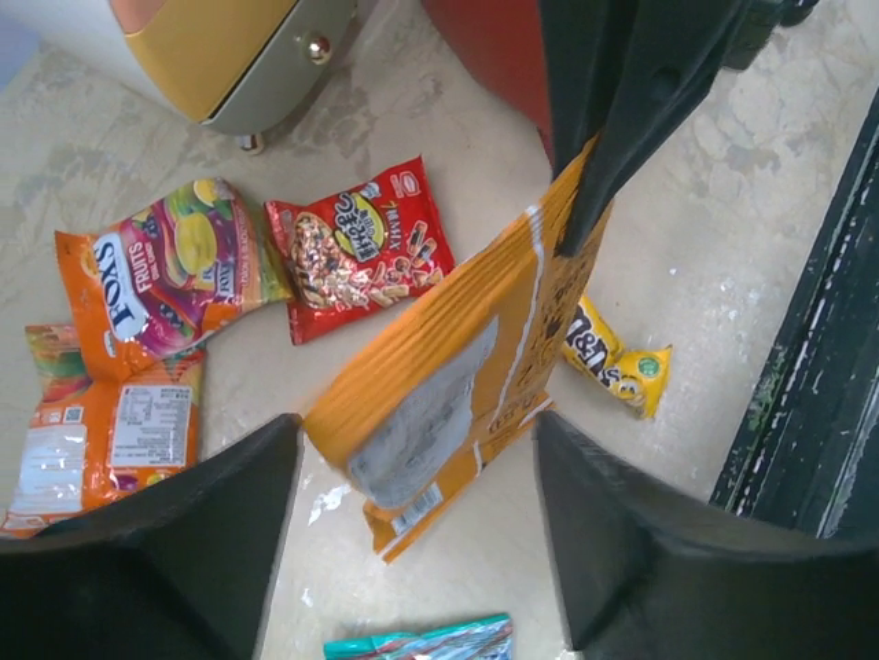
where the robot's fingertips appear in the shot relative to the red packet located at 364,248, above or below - Below
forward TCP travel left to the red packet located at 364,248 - 24.5 cm
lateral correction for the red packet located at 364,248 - Left
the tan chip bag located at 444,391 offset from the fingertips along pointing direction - 2.2 cm
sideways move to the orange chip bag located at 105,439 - 23.8 cm left
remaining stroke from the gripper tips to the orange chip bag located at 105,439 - 12.3 cm
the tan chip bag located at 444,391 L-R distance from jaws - 0.8 cm right
